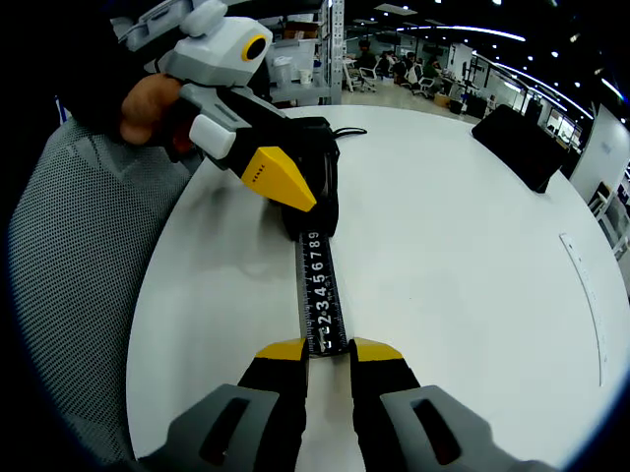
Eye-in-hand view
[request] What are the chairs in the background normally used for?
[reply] They are normally used for sitting on.
[request] How far is it from the numbered blade @ 316,285 over to the spot at 276,304?
[reply] 3.5 centimetres
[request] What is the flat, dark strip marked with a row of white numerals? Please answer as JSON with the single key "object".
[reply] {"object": "measuring tape"}
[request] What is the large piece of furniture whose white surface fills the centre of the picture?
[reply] A table
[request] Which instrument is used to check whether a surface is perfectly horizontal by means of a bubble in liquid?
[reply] A spirit level
